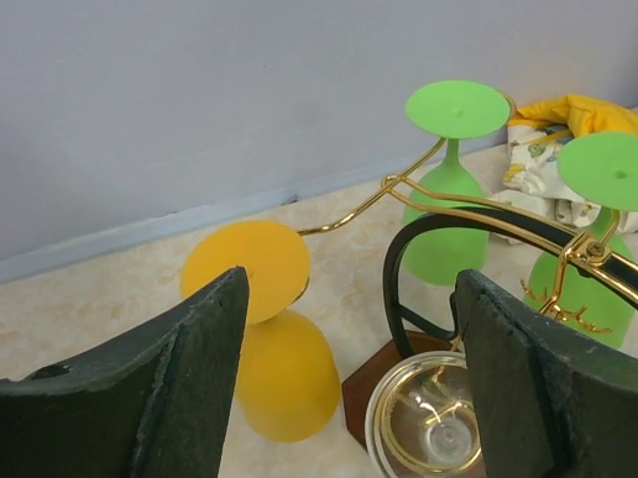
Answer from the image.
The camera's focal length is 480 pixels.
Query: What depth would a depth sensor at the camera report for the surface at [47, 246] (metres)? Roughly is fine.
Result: Approximately 0.62 metres.
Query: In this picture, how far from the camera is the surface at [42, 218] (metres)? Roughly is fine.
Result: About 0.59 metres from the camera.
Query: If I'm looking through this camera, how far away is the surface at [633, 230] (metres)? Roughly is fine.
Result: The surface at [633, 230] sits about 0.57 metres away.
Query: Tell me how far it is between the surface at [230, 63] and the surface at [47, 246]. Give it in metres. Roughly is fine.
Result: I get 0.33 metres.
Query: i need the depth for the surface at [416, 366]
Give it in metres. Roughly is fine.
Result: I'd say 0.22 metres.
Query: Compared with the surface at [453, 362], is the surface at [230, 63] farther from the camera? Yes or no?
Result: yes
